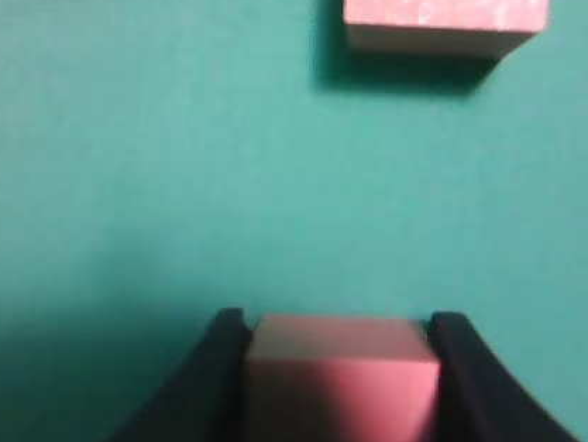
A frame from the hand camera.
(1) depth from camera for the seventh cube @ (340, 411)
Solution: 107 mm
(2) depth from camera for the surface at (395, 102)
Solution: 140 mm
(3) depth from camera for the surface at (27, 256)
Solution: 149 mm
